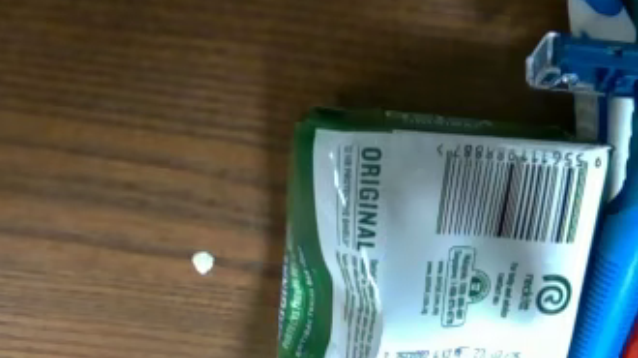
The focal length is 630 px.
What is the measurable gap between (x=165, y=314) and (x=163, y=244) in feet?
0.06

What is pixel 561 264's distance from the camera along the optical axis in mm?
114

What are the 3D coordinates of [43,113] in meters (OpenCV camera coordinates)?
(-0.060, -0.014, 0.134)

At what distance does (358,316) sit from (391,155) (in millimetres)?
30

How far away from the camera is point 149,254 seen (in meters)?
0.14

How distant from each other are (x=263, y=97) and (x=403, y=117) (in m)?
0.03

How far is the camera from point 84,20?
130 millimetres

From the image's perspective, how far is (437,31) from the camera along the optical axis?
0.435 ft

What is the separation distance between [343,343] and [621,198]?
5.7cm

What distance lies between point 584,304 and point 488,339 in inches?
0.80

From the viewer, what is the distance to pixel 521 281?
115mm

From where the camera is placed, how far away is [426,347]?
11.4 centimetres

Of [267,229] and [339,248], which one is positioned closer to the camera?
[339,248]

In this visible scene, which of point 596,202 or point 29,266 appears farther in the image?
point 29,266

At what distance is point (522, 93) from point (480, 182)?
35mm

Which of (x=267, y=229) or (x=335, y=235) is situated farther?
(x=267, y=229)

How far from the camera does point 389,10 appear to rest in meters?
0.13

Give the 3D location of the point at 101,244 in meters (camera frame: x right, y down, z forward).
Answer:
(-0.050, 0.015, 0.140)

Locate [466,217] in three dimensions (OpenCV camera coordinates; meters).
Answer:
(0.026, 0.007, 0.112)

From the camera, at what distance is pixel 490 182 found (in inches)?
4.35

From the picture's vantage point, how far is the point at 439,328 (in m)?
0.11
